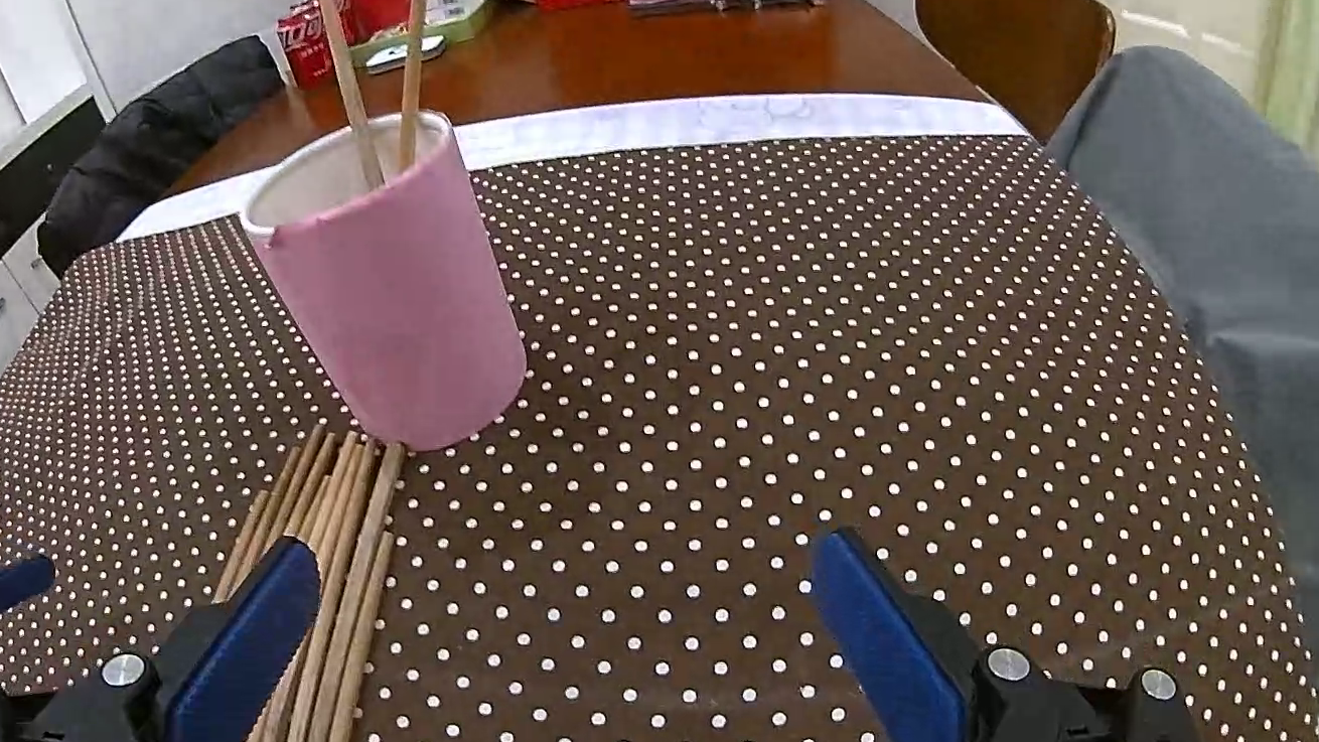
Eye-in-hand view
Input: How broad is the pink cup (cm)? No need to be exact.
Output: 7 centimeters
